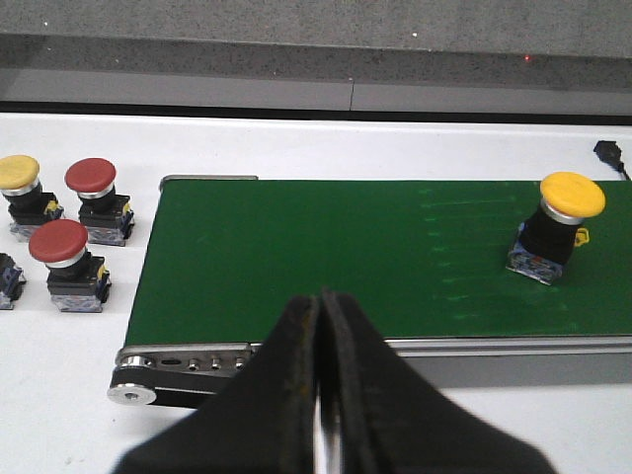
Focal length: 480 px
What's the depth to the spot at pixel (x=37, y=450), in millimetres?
About 315 millimetres.
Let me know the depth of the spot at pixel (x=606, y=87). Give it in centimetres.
About 55.7 centimetres.
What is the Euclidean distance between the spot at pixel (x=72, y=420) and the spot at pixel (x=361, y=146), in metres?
About 0.376 metres.
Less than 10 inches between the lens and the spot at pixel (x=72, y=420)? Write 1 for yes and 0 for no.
0
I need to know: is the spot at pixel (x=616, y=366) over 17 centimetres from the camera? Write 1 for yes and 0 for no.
1
